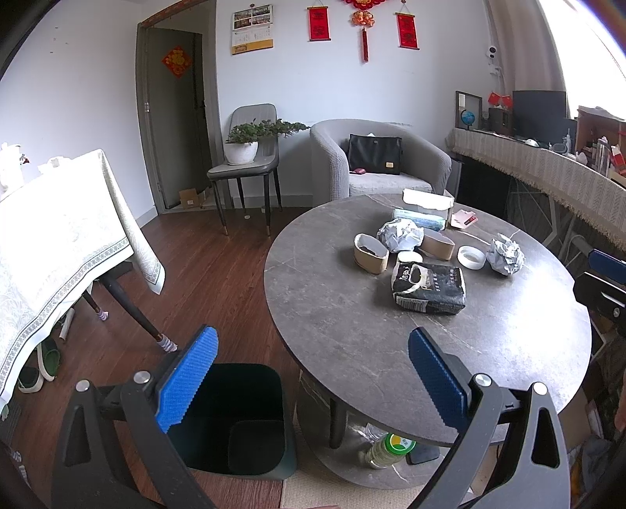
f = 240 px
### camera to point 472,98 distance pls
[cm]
119.1

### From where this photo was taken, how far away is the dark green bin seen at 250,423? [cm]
51.1

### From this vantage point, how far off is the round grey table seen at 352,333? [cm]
18.7

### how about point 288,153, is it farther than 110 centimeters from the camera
Yep

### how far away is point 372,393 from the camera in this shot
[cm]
14.1

